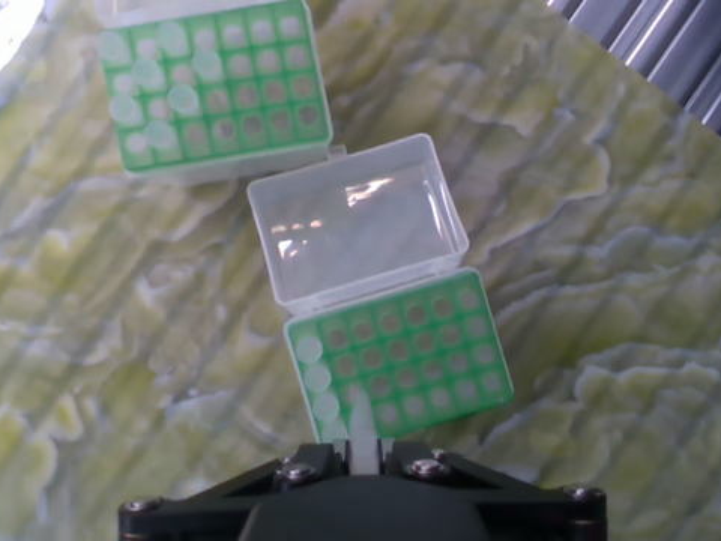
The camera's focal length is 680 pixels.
What's the range from the camera to the surface at (x=147, y=477)? No need to be exact.
Answer:
approx. 54 centimetres
How far from the camera would you say the surface at (x=703, y=117) is? No need to be exact.
Answer:
approx. 55 centimetres
Depth reading at the surface at (x=389, y=84)? No need to be exact.
Answer:
approx. 54 centimetres
What's the distance to the surface at (x=71, y=215) from the camera position? No need to be exact.
Answer:
approx. 53 centimetres
is the camera less than 40 centimetres away from the surface at (x=706, y=259)
Answer:
nope
If I'm looking through this camera, how far away is the surface at (x=481, y=114)? No need to be exact.
Answer:
approx. 54 centimetres
Tell me the distance between the camera and the surface at (x=17, y=430). No need to be exact.
Answer:
approx. 54 centimetres
how far is the surface at (x=706, y=259) from the surface at (x=147, y=477) in real life
No need to be exact.
Answer:
approx. 48 centimetres
